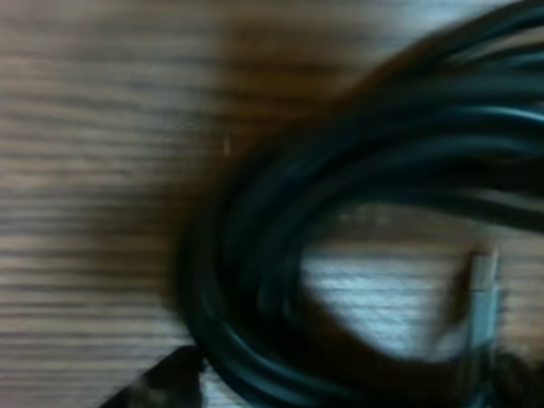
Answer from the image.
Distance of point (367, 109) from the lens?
9.2cm.
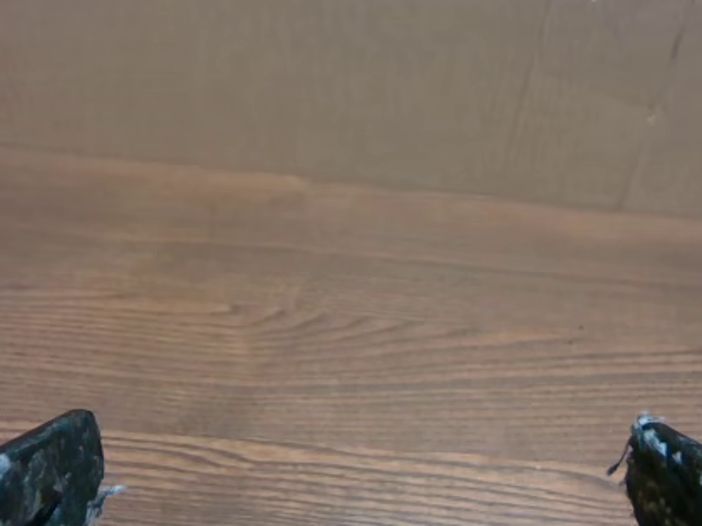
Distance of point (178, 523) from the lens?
25.7cm.
